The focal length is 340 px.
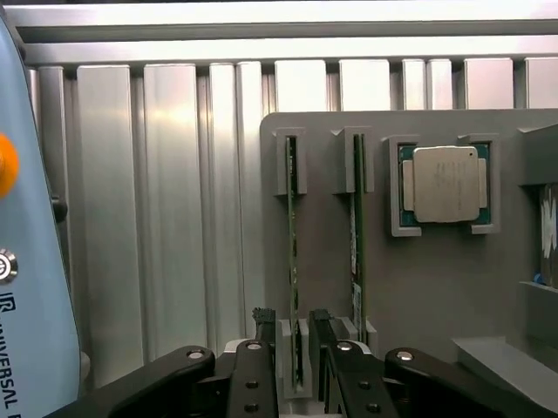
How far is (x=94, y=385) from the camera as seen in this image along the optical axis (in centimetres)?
20.7

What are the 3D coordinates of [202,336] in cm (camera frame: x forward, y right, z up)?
(21.0, -4.6, -7.6)

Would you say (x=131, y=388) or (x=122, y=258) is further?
(x=122, y=258)

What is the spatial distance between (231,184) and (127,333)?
4.36 inches

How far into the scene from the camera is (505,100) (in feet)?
0.70

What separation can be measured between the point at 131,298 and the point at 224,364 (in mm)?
128

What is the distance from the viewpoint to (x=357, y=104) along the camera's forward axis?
211 millimetres

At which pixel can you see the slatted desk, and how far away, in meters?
[174, 218], 0.208 meters

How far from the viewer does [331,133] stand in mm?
205

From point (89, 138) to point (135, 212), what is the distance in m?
0.05

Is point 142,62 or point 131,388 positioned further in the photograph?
point 142,62

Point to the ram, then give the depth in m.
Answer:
(293,225), 0.188 m

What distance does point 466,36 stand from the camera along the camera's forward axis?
218 millimetres

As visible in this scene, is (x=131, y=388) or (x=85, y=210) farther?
(x=85, y=210)

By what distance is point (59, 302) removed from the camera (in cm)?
16.7

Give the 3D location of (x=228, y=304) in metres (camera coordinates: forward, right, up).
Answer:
(0.210, -0.030, -0.056)

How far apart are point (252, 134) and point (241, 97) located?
2.3 centimetres

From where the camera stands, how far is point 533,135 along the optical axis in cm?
20.1

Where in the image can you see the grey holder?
[418, 287]

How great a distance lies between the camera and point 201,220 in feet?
0.69
